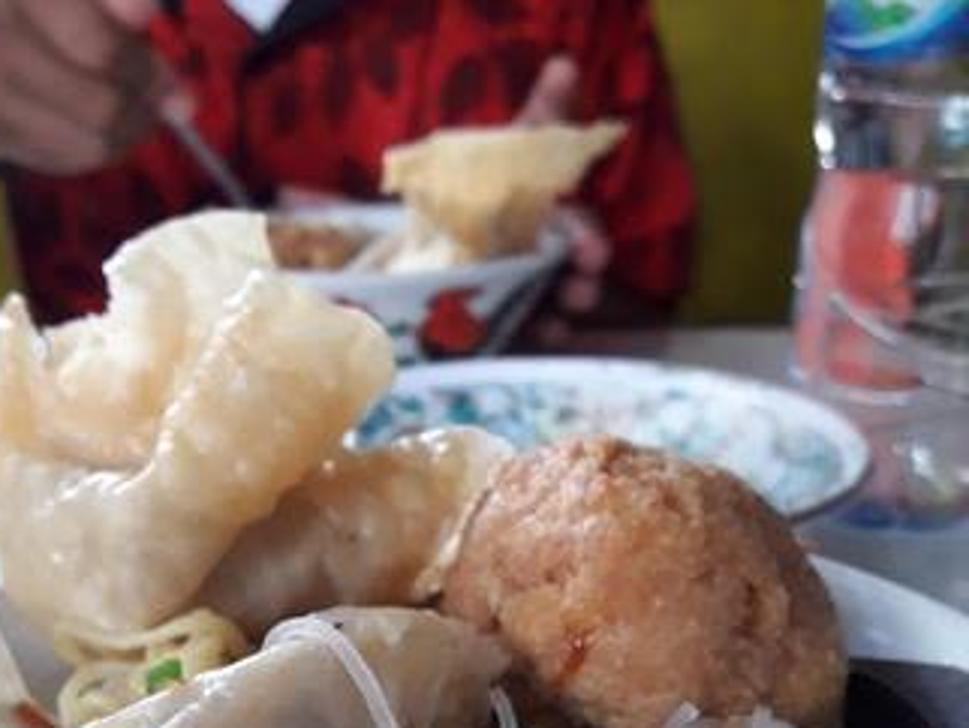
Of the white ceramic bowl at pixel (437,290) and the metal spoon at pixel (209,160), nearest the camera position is the white ceramic bowl.
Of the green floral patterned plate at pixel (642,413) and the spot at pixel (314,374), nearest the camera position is the spot at pixel (314,374).
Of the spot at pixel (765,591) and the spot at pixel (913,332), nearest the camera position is the spot at pixel (765,591).
